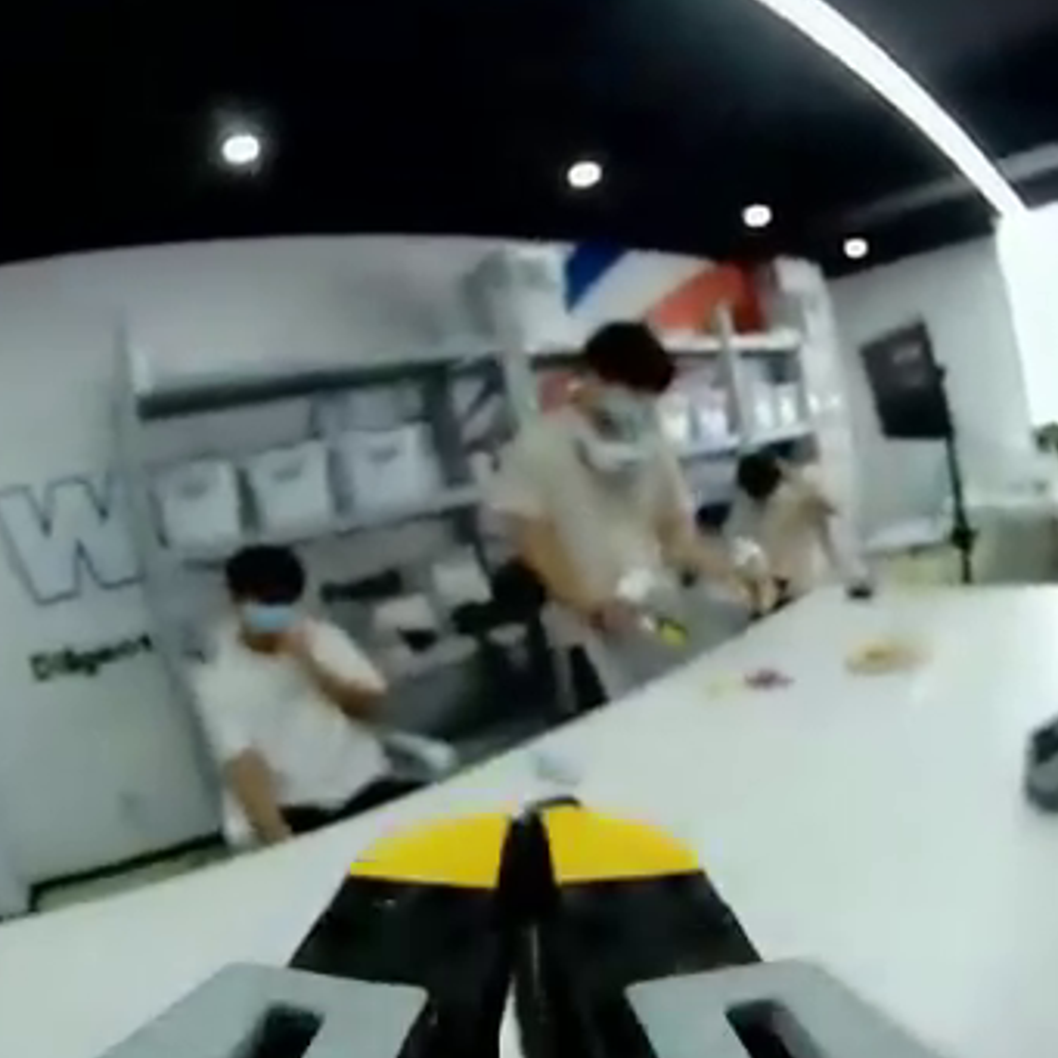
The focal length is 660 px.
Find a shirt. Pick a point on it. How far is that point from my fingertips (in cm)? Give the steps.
Where the fingertips would meet: pixel (502, 773), depth ~ 12.4 cm
Shirt: pixel (606, 516), depth ~ 166.0 cm
Ahead = object depth - fingertip depth = 166.0 - 12.4 = 153.6 cm
Right of the fingertips ~ 23.1 cm
Down from the fingertips ~ -5.6 cm
Total distance = sqrt(ahead**2 + right**2 + down**2) = sqrt(153.6**2 + 23.1**2 + (-5.6)**2) = 155.4 cm
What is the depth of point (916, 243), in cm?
496.2
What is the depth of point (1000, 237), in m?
4.26
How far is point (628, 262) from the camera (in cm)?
423.1
